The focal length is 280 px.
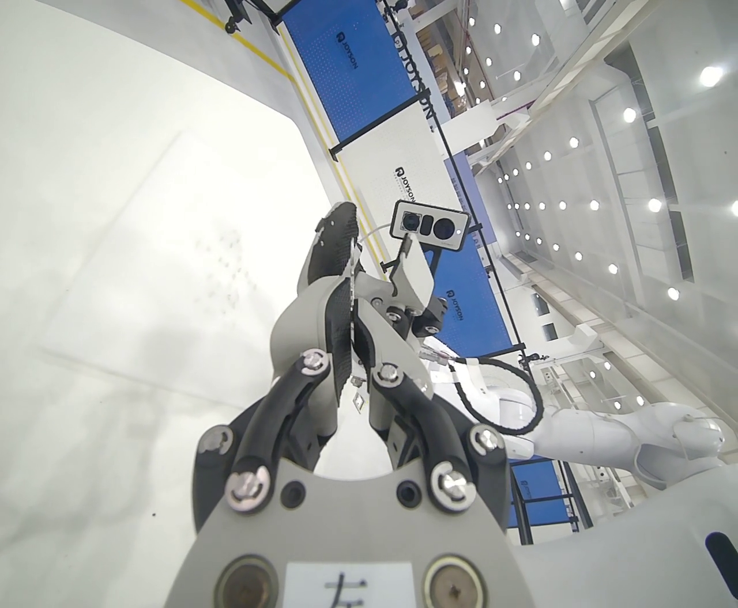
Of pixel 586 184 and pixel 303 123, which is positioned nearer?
pixel 303 123

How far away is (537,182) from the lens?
7399 mm

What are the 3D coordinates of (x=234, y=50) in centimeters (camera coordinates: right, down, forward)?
(-86.9, -176.4, 180.1)

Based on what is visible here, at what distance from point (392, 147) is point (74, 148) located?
3.03 metres

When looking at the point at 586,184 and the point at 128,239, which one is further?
the point at 586,184

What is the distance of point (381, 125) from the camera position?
2743mm

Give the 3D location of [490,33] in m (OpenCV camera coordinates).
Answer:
(3.310, -6.816, 6.414)

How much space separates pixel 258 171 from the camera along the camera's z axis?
0.44m

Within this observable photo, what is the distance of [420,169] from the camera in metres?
2.79

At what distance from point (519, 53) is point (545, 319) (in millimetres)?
6458

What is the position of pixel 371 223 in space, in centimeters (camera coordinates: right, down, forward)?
(13.6, -92.4, 315.0)

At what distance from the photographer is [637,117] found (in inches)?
179.87

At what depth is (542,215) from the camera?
7376 mm

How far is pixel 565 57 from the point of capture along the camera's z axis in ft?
16.65

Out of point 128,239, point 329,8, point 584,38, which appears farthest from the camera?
point 584,38

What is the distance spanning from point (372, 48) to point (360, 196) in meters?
1.36

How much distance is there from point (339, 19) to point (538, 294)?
6937mm

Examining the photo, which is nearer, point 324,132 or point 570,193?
point 324,132

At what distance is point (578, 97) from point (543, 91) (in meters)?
0.73

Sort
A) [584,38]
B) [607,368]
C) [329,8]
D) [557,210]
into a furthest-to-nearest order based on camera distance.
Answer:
[557,210]
[607,368]
[584,38]
[329,8]

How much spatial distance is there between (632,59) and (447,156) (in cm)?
518.5

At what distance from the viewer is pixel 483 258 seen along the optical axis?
2.87 m

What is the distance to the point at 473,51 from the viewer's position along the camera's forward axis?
7.06 metres
